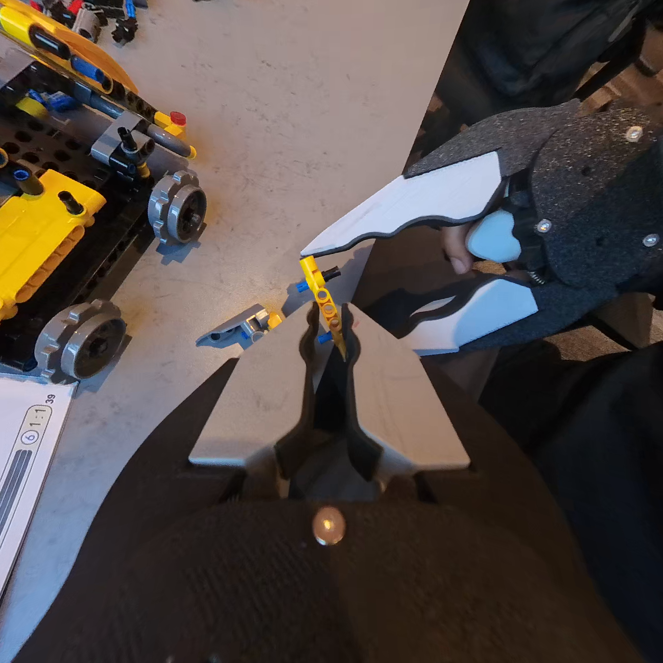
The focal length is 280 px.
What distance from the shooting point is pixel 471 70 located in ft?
2.35

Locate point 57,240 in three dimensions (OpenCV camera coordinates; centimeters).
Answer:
(-11.2, -3.7, 11.4)

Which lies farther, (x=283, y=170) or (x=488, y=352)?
(x=488, y=352)

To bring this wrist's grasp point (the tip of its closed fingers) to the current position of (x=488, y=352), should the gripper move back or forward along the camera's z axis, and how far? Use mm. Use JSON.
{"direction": "forward", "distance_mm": 170}

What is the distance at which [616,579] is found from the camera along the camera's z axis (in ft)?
0.54

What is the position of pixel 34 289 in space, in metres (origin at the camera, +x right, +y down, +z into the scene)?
(-0.120, -0.017, 0.113)

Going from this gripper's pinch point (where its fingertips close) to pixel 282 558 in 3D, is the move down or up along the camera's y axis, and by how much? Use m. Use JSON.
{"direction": "down", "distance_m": 0.052}

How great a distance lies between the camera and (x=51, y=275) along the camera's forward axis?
122 mm

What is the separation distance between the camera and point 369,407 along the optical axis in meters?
0.08

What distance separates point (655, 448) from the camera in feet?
0.60

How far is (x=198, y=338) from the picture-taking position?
0.15 meters

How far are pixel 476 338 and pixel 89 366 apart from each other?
185 mm

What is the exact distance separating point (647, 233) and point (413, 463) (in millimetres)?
147

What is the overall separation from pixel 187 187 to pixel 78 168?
47 millimetres

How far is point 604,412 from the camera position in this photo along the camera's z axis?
21.8 cm

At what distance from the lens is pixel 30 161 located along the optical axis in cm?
12.9

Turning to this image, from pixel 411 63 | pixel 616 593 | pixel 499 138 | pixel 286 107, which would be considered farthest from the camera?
pixel 411 63

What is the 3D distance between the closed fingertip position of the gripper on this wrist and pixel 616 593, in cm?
23.8

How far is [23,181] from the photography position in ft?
0.35

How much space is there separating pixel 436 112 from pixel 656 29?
0.57 meters

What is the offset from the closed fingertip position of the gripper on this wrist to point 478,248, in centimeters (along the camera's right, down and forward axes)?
(8.4, -3.2, 0.7)

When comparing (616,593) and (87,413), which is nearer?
(87,413)

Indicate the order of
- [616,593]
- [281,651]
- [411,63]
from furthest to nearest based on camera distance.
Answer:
[411,63] → [616,593] → [281,651]

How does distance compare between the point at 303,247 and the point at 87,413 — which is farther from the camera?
the point at 303,247

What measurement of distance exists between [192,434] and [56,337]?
8.2 cm

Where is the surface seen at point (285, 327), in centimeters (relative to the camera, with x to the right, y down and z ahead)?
(-1.8, -0.2, 11.0)

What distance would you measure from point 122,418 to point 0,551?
6.1cm
